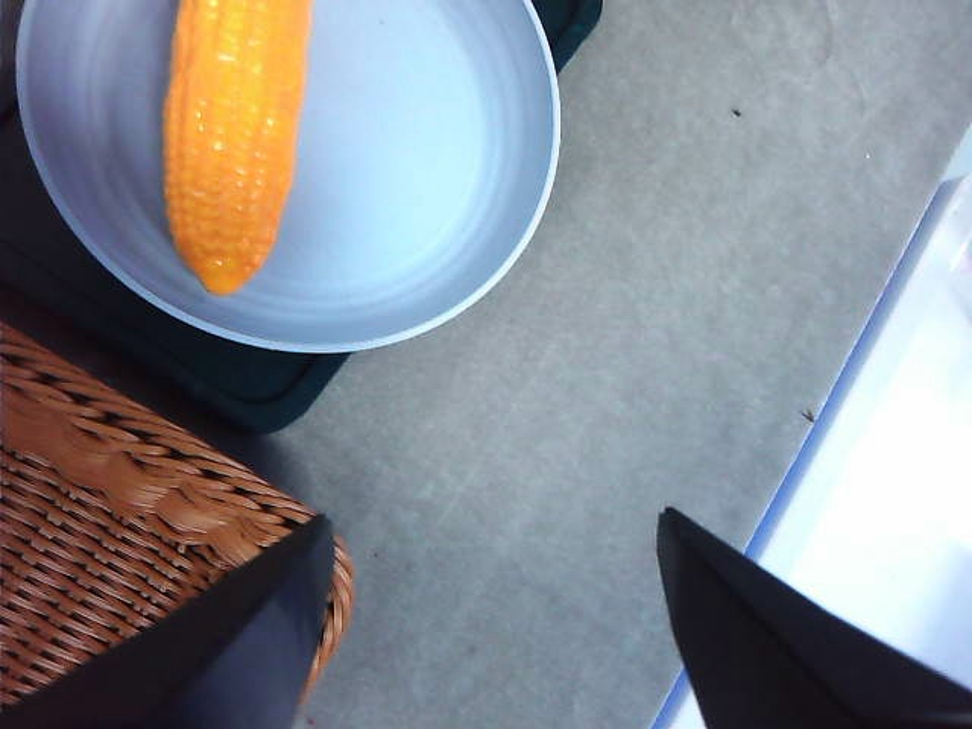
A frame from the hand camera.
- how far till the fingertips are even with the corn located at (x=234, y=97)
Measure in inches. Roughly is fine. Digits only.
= 7
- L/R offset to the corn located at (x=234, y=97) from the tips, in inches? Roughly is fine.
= left by 4
